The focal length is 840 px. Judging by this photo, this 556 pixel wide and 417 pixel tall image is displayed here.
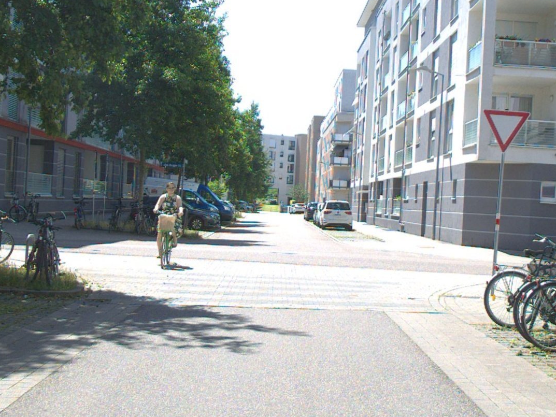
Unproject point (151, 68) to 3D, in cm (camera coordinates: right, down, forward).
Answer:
(-464, -490, 3084)

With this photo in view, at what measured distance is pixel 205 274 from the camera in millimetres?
16997

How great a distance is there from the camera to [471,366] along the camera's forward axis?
8.06 metres

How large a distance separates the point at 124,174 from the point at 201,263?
43.1 meters

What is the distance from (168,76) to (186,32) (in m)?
3.09

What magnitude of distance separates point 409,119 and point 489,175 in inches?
644

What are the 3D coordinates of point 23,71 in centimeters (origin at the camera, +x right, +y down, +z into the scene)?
(-394, -202, 1309)

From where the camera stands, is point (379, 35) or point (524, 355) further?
point (379, 35)

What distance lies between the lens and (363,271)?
19.3 m

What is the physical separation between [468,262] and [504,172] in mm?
8507

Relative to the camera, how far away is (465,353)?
8.70 m

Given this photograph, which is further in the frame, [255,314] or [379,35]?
[379,35]

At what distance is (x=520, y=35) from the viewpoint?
3347 centimetres

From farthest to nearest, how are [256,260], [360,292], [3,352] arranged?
[256,260] → [360,292] → [3,352]

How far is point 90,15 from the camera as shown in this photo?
13.1 meters

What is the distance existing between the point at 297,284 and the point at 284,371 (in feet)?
26.0

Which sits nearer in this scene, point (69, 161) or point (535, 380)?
point (535, 380)

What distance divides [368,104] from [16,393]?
66.2 m

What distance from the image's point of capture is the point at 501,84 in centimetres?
3282

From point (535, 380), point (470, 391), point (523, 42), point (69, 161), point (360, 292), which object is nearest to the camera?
point (470, 391)

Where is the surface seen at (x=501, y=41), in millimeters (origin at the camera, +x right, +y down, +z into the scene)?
(8293, -5911, 30665)

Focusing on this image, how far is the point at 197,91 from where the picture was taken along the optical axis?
33.7 meters

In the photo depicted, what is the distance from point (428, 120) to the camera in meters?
41.1
